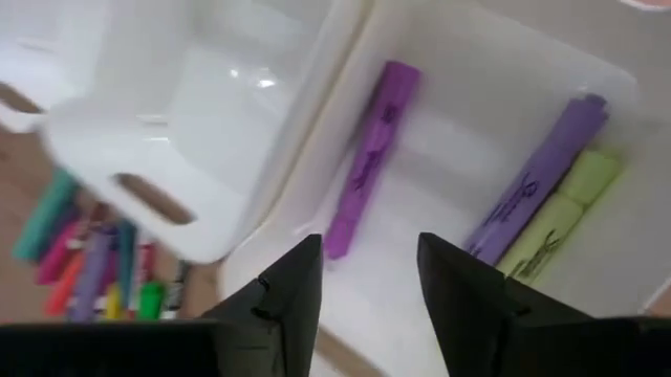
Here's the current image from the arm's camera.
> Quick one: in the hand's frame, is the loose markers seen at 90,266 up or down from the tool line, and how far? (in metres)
0.110 m down
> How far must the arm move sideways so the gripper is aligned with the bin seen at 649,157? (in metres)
0.137 m right
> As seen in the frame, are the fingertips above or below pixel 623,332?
Above
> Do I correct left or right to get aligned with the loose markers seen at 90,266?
Left
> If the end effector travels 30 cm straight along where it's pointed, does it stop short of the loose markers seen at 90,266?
No
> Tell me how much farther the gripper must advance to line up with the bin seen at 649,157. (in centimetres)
6.3 cm
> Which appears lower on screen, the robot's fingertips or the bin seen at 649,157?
The robot's fingertips
